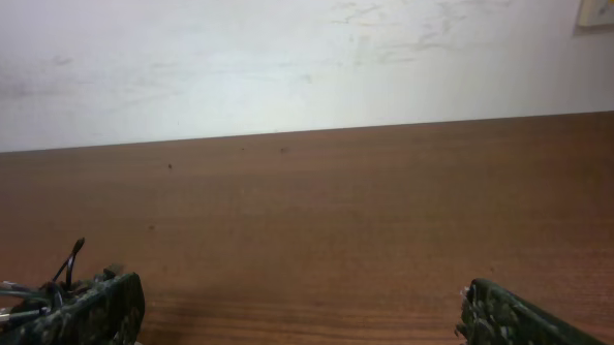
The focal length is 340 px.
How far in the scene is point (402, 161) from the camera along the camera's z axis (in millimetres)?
490

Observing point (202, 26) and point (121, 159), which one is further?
point (121, 159)

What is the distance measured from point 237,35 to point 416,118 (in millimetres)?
340

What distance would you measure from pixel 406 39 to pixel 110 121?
0.58 metres

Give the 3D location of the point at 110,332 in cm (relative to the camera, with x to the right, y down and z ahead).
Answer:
(-4.7, 3.8, 8.0)

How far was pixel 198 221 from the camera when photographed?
423 millimetres

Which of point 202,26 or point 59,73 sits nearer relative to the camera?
point 202,26

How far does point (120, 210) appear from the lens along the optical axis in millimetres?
468

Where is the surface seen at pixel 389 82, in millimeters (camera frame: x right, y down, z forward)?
(140, -154, 569)

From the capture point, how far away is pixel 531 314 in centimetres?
7.0

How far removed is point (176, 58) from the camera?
59.2cm

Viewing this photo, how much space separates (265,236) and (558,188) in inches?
13.76

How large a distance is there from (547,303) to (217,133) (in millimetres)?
568

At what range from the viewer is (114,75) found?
622 mm

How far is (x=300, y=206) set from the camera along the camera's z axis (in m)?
0.42

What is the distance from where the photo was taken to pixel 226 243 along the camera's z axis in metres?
0.38

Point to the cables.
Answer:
[42, 292]

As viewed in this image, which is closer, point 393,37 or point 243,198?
point 243,198
